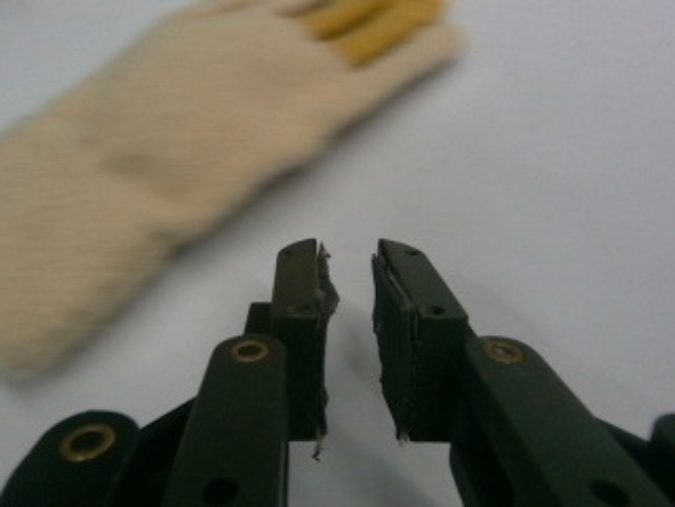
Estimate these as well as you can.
Q: What is the distance between the camera and the point at <456, 184>, in cm? No need to be exact.
A: 15 centimetres
Q: What is the distance between the camera and the point at <585, 70>, in cm? No need to be exact.
A: 18 centimetres
Q: What is the distance between the camera and the point at <496, 353>, in cm? No need to be exact.
A: 7 centimetres
Q: What is the distance between the camera and the point at <663, 343>, in cm? No need to be exact.
A: 13 centimetres
Q: What is the distance between the camera and the point at <429, 243>, in cm? No need to be exact.
A: 14 centimetres
